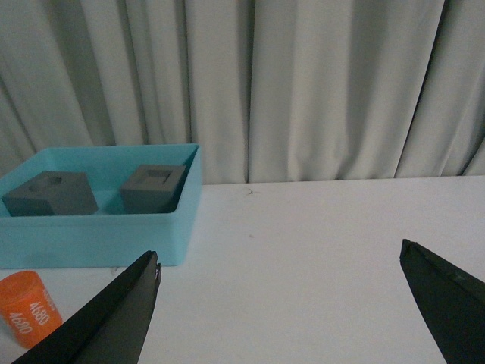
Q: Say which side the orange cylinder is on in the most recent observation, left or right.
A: left
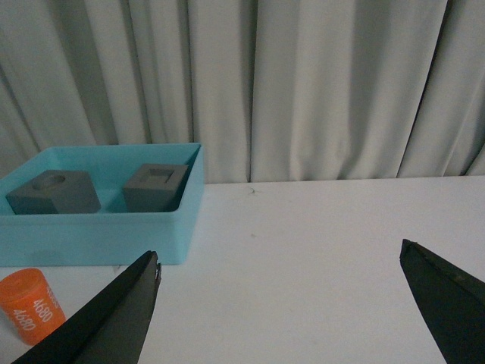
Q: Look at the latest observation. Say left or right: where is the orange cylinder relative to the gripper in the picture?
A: left
